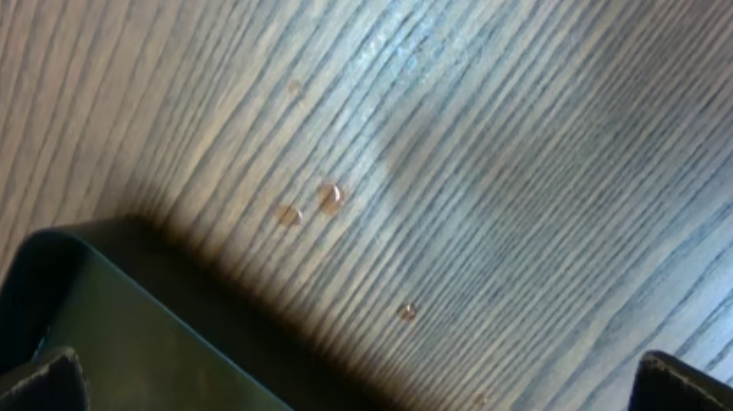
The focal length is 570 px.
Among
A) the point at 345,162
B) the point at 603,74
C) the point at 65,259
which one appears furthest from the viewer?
the point at 65,259

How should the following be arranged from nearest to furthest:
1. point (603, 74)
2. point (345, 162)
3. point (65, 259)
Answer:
point (603, 74), point (345, 162), point (65, 259)

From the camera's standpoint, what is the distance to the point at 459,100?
8.02 inches

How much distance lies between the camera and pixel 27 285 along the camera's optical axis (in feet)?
0.792

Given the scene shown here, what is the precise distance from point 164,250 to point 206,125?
0.057 meters

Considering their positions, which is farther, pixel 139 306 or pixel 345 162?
pixel 139 306

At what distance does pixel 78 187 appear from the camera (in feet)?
0.847

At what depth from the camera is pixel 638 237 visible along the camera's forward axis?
201mm

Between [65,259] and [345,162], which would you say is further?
[65,259]

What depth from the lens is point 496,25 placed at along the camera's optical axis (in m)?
0.194

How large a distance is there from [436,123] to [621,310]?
94 millimetres

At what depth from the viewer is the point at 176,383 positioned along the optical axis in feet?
0.886

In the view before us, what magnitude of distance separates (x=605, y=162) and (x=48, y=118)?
0.770 ft

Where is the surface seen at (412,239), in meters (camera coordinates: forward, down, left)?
(0.222, 0.013, -0.018)

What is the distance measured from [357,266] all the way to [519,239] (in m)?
0.064

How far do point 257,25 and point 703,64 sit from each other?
156 mm

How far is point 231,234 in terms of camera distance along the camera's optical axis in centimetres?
24.3

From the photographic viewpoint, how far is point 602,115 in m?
0.193

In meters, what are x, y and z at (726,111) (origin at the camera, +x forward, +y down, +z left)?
(0.183, -0.030, -0.116)

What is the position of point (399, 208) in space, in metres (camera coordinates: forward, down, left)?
(0.220, 0.001, -0.013)

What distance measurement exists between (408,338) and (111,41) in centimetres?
17.5

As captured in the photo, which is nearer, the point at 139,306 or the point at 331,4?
the point at 331,4

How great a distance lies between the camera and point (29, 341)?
0.273 metres
